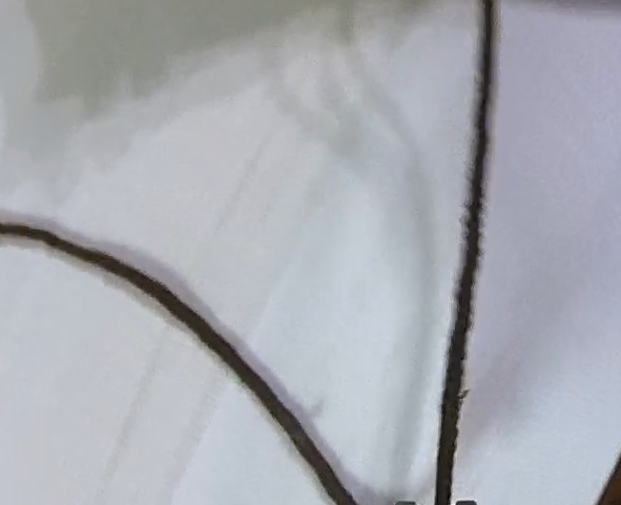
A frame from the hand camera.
In terms of distance from the camera, by what margin does the spot at pixel x=43, y=11 exceed the spot at pixel x=66, y=432, in centimetres? Reply in plain English. Behind the spot at pixel x=66, y=432, at a greater camera distance, sits the spot at pixel x=43, y=11, by 5.2 cm.
How much distance lies between the spot at pixel x=74, y=98 and the spot at pixel x=419, y=170, point to point, in centimetres? Reply in plain English. The 3D distance between the spot at pixel x=74, y=98 and the spot at pixel x=419, y=170 comes to 14.9 cm.
is the spot at pixel x=381, y=148 closer than 51 cm to the camera
Return a boolean. true
Say the depth of the spot at pixel x=419, y=170. (in centimetres) Reply in plain English. The spot at pixel x=419, y=170 sits 23.3 cm from the camera.
